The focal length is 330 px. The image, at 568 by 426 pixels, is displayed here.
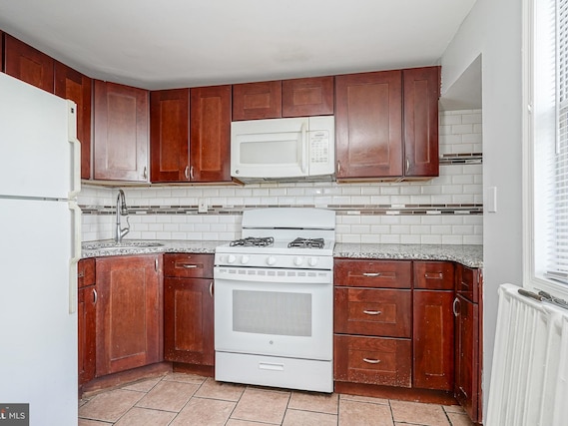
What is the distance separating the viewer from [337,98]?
2.45 m

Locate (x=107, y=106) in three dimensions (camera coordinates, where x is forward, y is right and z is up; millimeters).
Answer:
(2548, -1368, 827)

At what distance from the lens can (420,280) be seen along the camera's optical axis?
82.2 inches

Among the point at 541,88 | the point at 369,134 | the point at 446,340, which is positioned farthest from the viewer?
the point at 369,134

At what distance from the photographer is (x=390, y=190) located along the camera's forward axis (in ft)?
8.81

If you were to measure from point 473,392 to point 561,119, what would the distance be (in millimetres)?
1406

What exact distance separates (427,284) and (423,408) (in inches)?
29.8

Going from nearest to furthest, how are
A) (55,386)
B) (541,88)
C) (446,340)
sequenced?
(541,88)
(55,386)
(446,340)

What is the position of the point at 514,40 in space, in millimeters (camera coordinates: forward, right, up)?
(1361, 936, 702)

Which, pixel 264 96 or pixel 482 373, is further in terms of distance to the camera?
pixel 264 96

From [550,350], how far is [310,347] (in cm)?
142

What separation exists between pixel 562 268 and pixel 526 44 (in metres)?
0.82

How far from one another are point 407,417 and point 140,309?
1.86 m

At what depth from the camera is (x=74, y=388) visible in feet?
5.21

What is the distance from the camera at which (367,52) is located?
223 cm

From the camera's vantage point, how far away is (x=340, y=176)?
2.46 meters

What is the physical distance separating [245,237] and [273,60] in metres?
1.39

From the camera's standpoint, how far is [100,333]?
2.19 m

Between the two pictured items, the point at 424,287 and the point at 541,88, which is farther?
the point at 424,287

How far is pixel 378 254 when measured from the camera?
2.13m

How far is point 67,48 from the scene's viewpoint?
2.14m

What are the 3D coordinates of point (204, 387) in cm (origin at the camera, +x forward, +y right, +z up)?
(227, -55, -120)

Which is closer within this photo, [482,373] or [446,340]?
[482,373]
